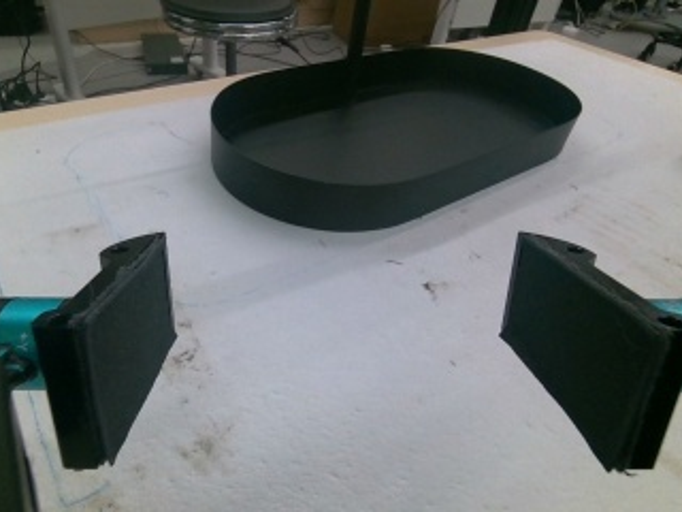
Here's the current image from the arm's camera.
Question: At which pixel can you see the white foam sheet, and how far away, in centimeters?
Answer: x=327, y=425, 16.7 centimetres

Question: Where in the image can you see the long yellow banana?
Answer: not found

